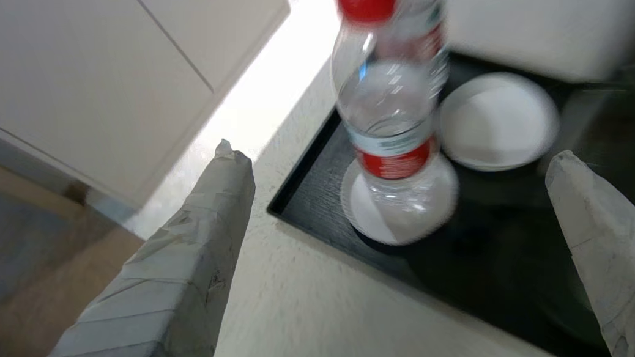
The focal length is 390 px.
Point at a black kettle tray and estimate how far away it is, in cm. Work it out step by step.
Pixel: (488, 264)
Edge pixels: (442, 299), (504, 172)
Span in pixels = √((504 - 442)² + (299 - 172)²) = 141 px
True span ≈ 12.0 cm
Distance = focal length × true span / span in pixels = 390 × 12.0 / 141 = 33.2 cm
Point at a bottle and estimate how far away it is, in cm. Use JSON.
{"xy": [385, 104], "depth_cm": 21.7}
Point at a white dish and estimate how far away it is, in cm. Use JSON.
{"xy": [499, 113], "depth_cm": 35.3}
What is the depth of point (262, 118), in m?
1.51
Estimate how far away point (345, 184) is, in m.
0.35
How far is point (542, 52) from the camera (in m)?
0.39
